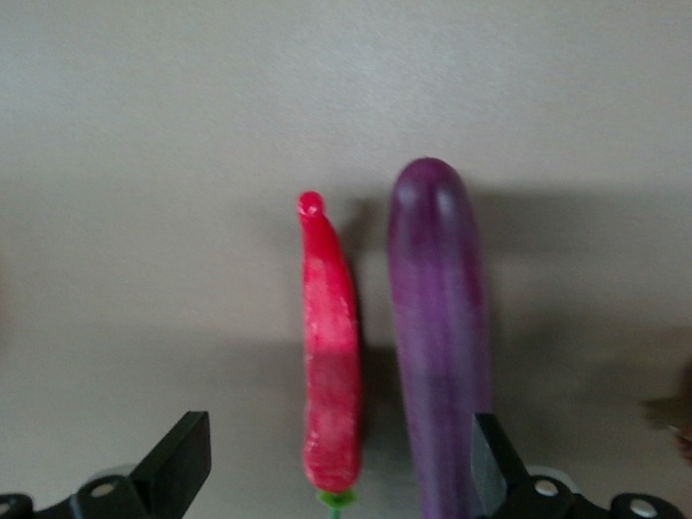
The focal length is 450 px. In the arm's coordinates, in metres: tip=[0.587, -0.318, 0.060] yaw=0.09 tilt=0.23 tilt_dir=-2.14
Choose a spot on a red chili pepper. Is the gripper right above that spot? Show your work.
Red chili pepper: at (330, 366)
Where the gripper would land: (369, 338)
Offset right in the picture ≈ -0.018 m
Offset up in the picture ≈ -0.007 m
Picture right, in the arm's axes = (cos(yaw), sin(yaw)) = (cos(0.09), sin(0.09)) = (0.996, 0.090)
Picture up, in the arm's axes = (-sin(yaw), cos(yaw)) = (-0.090, 0.996)
Move = offset right × picture right + offset up × picture up = -0.018 × (0.996, 0.090) + (-0.007) × (-0.090, 0.996) = (-0.017, -0.009) m
New position = tip + move = (0.587, -0.318) + (-0.017, -0.009) = (0.570, -0.327) m
Length of the move = √((-0.017)² + (-0.009)²) = 0.019 m
Lined up (within 0.02 m)? 0.019 < 0.02, so yes
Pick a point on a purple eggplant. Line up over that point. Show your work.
Purple eggplant: at (441, 331)
Where the gripper would land: (369, 338)
Offset right in the picture ≈ 0.035 m
Offset up in the picture ≈ 0.023 m
Picture right, in the arm's axes = (cos(yaw), sin(yaw)) = (cos(0.09), sin(0.09)) = (0.996, 0.090)
Picture up, in the arm's axes = (-sin(yaw), cos(yaw)) = (-0.090, 0.996)
Move = offset right × picture right + offset up × picture up = 0.035 × (0.996, 0.090) + 0.023 × (-0.090, 0.996) = (0.033, 0.026) m
New position = tip + move = (0.587, -0.318) + (0.033, 0.026) = (0.620, -0.292) m
Length of the move = √(0.033² + 0.026²) = 0.042 m
Lined up before the move (within 0.02 m)? 0.042 ≥ 0.02, so no
